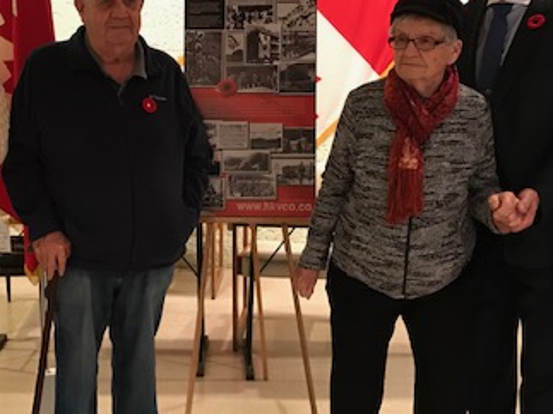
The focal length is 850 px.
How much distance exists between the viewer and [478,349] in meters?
2.61

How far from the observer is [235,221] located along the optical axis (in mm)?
2891

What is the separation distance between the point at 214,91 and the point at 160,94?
292 millimetres

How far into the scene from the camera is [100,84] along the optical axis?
2404mm

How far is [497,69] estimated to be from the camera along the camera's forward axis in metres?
2.40

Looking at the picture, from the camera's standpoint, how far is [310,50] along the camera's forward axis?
2.77m

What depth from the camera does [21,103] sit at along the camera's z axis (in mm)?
2436

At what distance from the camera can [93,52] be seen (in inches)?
95.7

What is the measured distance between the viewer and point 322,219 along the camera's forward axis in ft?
7.68

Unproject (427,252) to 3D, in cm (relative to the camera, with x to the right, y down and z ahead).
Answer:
(39, 12, 221)

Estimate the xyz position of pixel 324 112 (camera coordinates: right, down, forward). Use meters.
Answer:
(0.28, -0.56, 5.09)

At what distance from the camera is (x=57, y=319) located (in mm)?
2552

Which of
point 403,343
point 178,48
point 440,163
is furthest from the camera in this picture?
point 178,48

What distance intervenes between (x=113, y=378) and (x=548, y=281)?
1.35 meters

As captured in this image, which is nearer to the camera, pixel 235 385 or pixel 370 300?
pixel 370 300

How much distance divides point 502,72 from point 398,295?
2.21 ft

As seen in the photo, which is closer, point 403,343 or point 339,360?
point 339,360

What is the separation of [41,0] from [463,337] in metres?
1.99

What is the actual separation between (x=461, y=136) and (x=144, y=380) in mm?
1258

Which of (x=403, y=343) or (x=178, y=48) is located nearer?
(x=403, y=343)

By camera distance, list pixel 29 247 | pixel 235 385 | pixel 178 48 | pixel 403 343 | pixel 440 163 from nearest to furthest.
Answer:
pixel 440 163
pixel 29 247
pixel 235 385
pixel 403 343
pixel 178 48

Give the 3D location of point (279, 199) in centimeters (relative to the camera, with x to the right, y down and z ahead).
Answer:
(1, -3, 285)

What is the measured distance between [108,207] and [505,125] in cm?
113
